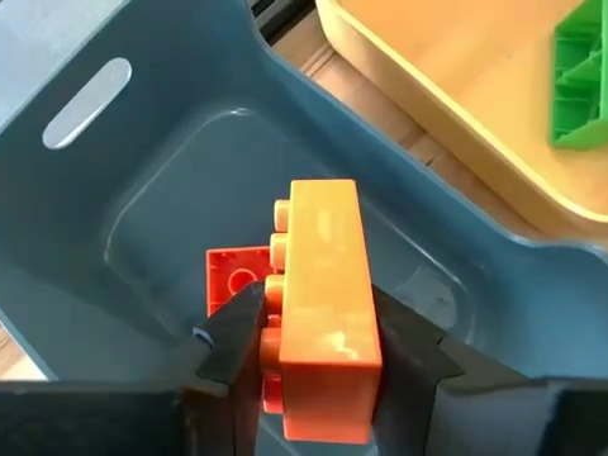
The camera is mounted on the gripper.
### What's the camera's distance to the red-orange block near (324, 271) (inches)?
3.6 inches

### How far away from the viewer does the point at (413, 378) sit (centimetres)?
6.7 centimetres

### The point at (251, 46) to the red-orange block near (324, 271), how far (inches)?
4.9 inches

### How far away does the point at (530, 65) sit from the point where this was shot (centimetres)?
21.5 centimetres

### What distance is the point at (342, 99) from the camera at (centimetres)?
22.1 centimetres

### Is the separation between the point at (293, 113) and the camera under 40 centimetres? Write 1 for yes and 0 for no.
1

